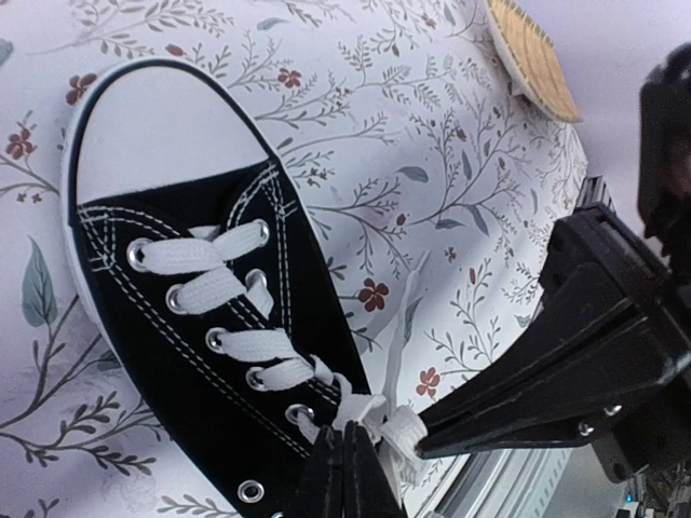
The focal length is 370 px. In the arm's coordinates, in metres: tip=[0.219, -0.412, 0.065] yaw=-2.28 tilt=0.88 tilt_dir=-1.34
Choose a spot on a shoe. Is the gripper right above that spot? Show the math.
Shoe: at (202, 277)
Where the gripper would land: (308, 426)
Error right in the picture ≈ -0.035 m
Error up in the picture ≈ 0.045 m
Picture right, in the arm's axes = (cos(yaw), sin(yaw)) = (cos(-2.28), sin(-2.28)) = (-0.651, -0.759)
Picture up, in the arm's axes = (-sin(yaw), cos(yaw)) = (0.759, -0.651)
Move = error right × picture right + error up × picture up = -0.035 × (-0.651, -0.759) + 0.045 × (0.759, -0.651) = (0.057, -0.003) m
New position = tip + move = (0.219, -0.412) + (0.057, -0.003) = (0.276, -0.415) m
Distance to move = √(0.057² + (-0.003)²) = 0.057 m
Lined up (within 0.02 m)? 0.057 ≥ 0.02, so no
